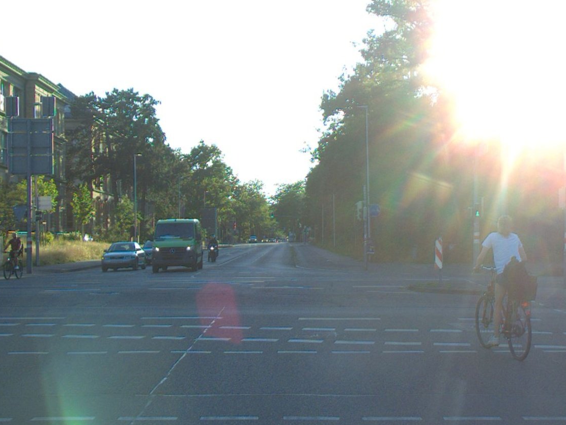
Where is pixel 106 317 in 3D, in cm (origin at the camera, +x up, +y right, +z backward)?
(-192, -339, -1589)

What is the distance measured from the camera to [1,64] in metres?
72.4

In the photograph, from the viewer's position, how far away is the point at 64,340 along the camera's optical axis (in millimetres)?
12578

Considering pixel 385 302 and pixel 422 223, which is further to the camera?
pixel 422 223

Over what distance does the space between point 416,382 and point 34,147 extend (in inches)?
1363

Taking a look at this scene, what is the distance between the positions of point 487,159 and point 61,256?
26.9 meters

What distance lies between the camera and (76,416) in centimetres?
718

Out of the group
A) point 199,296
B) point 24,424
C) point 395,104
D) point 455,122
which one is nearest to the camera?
point 24,424

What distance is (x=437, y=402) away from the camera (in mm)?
7547

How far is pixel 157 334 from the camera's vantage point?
13.0 metres

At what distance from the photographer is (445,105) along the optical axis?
41896 millimetres

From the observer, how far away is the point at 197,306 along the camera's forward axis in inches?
711

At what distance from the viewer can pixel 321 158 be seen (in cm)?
5051

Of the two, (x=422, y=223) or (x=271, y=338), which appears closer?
(x=271, y=338)

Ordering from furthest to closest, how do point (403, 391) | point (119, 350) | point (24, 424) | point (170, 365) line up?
point (119, 350), point (170, 365), point (403, 391), point (24, 424)

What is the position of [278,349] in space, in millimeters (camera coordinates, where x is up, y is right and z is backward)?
(-1791, -64, -11234)

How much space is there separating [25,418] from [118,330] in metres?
6.64

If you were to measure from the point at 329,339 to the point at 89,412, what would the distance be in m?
5.55

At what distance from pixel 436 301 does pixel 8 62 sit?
62507mm

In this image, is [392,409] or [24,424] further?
[392,409]

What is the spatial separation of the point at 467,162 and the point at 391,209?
6264 mm

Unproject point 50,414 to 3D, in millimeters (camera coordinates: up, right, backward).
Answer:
(-1652, -1996, -7132)

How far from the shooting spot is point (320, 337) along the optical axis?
1241 centimetres
